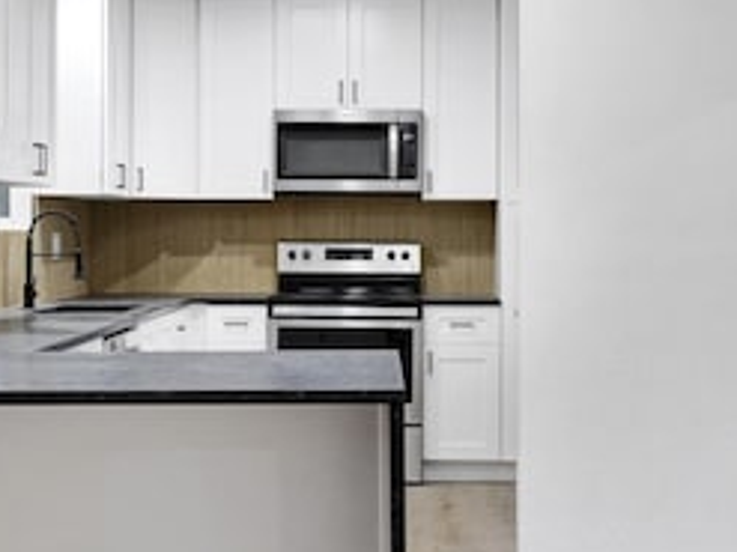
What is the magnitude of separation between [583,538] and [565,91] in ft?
4.33

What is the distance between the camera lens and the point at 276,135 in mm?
6078

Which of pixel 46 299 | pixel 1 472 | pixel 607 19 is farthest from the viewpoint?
pixel 46 299

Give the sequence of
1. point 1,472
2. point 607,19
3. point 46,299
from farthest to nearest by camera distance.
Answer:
point 46,299, point 607,19, point 1,472

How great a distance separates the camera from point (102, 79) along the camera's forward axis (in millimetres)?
5405

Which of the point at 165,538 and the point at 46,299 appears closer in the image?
the point at 165,538

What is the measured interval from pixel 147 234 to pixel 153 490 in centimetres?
401

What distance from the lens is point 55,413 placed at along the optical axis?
2.65m

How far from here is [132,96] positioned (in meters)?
5.91

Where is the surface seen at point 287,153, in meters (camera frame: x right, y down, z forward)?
(-0.38, -0.58, 6.08)

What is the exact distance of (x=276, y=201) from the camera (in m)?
6.56

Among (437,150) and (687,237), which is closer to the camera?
(687,237)

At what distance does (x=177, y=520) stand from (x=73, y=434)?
28 centimetres

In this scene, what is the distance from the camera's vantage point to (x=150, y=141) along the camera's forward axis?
19.8 ft

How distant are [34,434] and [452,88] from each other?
378 centimetres

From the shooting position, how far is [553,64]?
3823 millimetres

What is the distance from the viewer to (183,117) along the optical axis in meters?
6.04

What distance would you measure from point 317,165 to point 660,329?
257 cm

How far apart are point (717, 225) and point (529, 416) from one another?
79cm

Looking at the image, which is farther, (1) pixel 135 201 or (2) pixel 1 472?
(1) pixel 135 201

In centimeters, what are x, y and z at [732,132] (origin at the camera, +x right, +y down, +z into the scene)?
(107, -42, 383)

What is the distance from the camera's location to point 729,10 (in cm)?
382

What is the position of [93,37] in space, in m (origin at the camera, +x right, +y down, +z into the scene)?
(-1.15, -1.00, 5.37)
